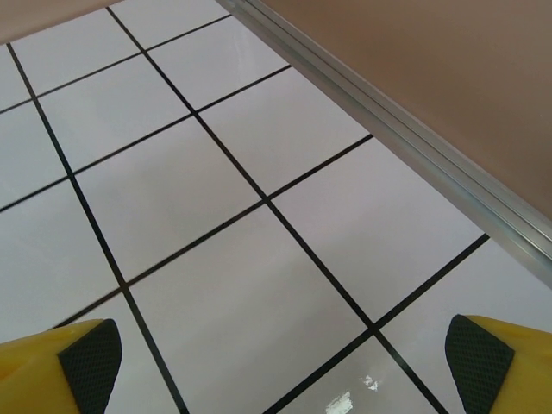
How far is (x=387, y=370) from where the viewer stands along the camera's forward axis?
0.558 ft

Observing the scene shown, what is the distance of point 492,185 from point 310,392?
0.563 feet

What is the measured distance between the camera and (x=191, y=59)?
0.306 m

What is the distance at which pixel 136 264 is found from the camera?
205mm

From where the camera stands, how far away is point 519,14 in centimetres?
19.1

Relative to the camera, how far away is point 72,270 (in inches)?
8.06

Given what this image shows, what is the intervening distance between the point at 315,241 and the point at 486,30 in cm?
16.8

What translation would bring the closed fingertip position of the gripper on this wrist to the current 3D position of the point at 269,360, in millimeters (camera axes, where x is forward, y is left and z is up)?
(82, 5, -43)

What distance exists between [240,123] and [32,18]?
0.858 ft

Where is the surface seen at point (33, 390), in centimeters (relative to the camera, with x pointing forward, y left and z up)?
(6.3, 4.5, -3.4)

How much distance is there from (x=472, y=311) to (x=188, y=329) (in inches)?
6.07

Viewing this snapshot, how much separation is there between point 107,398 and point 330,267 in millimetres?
135

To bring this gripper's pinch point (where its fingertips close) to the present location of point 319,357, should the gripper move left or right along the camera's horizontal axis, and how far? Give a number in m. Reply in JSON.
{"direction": "right", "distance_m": 0.020}

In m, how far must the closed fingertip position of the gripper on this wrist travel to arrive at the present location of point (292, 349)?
0.092

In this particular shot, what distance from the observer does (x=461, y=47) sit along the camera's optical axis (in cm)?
22.5

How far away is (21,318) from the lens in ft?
0.626

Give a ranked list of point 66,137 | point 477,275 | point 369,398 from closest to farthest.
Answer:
point 369,398
point 477,275
point 66,137

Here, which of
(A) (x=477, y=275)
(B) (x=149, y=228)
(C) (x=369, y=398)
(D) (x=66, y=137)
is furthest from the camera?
(D) (x=66, y=137)

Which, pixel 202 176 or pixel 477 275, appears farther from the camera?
pixel 202 176

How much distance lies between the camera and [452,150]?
0.235 metres

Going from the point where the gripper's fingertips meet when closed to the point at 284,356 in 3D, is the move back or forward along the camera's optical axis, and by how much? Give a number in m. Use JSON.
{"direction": "forward", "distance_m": 0.082}

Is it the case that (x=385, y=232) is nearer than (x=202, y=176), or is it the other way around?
(x=385, y=232)

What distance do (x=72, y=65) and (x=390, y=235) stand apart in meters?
0.311

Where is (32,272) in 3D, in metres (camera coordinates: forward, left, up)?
(0.205, 0.148, -0.038)

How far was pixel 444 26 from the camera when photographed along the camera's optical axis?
8.98 inches

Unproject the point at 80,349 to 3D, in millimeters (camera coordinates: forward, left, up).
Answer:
(77, 45, -32)
